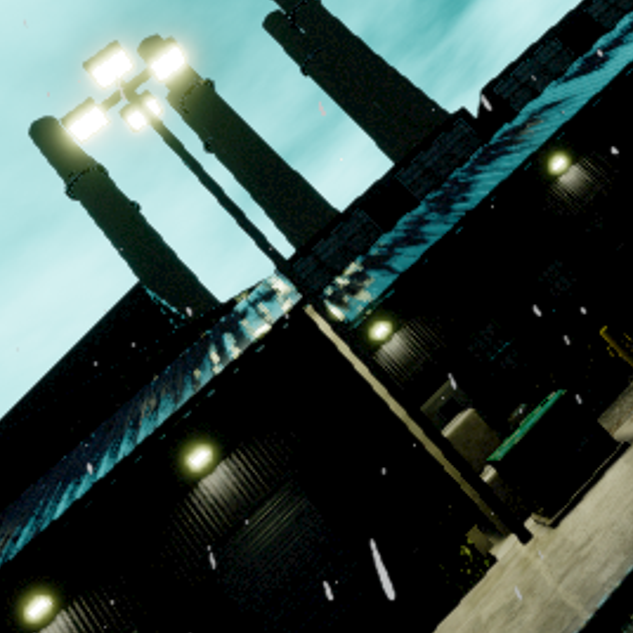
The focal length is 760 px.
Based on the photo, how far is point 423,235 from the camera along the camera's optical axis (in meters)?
23.4

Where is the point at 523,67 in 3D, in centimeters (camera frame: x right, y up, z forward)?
(929, 1127, 3202)

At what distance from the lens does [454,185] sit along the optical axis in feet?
85.8

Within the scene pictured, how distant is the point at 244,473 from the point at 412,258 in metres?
7.33

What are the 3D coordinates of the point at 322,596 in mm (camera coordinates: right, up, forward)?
(196, -6486, 20649)

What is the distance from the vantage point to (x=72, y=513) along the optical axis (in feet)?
49.8

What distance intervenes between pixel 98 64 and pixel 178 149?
1933 mm

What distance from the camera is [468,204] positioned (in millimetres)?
22422

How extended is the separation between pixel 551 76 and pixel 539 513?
25.6 m

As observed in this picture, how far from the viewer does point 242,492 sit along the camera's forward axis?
2105 cm

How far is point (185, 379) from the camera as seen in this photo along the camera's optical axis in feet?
58.2

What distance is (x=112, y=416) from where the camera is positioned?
2135 centimetres

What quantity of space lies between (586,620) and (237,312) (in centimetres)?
1459

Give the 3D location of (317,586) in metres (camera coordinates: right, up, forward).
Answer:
(0.08, -6.29, 20.70)

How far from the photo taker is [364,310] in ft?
70.1

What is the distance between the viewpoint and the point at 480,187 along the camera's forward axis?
906 inches

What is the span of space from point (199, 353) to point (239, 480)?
12.3 feet
